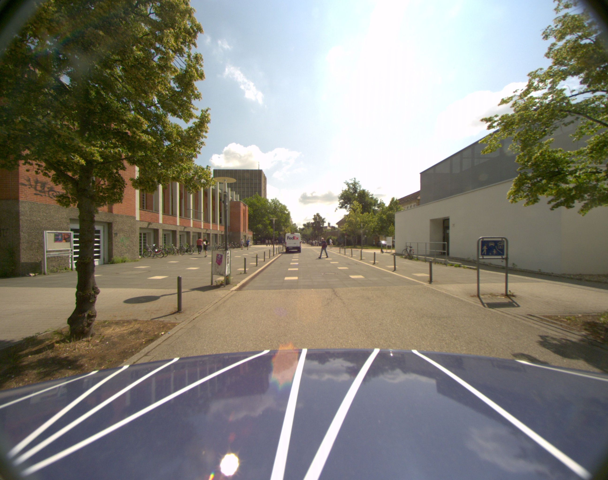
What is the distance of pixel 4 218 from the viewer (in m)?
8.53

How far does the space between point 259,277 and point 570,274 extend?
12.9 meters

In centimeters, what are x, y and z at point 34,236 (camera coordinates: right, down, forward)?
(-1148, -26, 906)

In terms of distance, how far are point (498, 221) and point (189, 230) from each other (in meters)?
28.2

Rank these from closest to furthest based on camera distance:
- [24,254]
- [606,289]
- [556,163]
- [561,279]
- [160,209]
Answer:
[556,163]
[606,289]
[561,279]
[24,254]
[160,209]

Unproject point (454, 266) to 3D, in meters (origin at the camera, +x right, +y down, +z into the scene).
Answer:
(8.09, 1.29, 11.62)

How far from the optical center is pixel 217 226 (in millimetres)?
34465

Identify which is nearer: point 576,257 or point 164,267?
point 576,257

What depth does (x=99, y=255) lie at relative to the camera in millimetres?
12316

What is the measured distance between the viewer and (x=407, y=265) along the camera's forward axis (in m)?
13.0

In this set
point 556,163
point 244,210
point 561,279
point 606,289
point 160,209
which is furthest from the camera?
point 244,210

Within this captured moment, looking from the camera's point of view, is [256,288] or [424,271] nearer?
[256,288]

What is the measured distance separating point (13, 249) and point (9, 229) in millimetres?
824

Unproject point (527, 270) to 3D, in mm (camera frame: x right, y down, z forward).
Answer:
(10137, 1298, 9734)

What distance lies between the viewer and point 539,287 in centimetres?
702

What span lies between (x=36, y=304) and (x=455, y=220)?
19.4m

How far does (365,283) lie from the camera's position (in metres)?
8.38

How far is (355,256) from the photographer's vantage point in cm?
2091

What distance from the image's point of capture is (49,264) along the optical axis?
9620 mm

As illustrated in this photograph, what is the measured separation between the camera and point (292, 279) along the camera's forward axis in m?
9.64

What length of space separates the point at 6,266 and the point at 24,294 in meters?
3.82

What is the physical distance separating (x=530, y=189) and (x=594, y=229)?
8320 millimetres

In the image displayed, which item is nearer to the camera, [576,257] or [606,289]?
[606,289]
